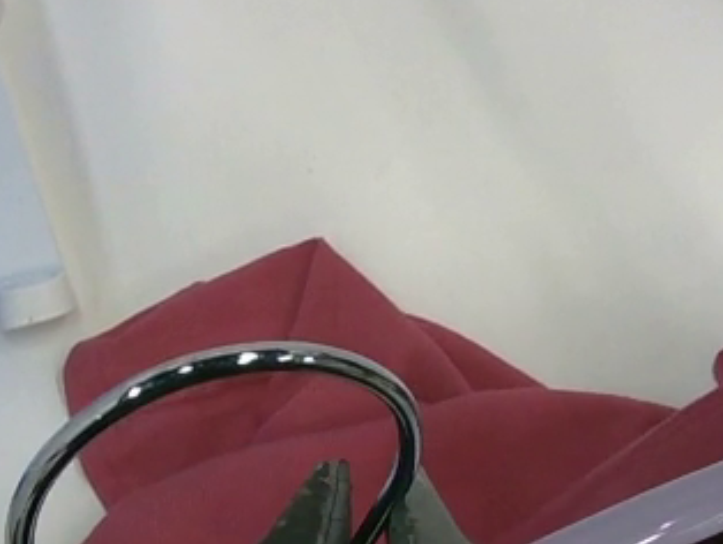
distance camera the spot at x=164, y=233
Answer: Depth: 15.0 inches.
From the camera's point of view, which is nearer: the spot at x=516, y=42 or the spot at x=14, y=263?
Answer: The closer one is the spot at x=14, y=263.
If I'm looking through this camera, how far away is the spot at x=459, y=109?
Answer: Approximately 17.3 inches.
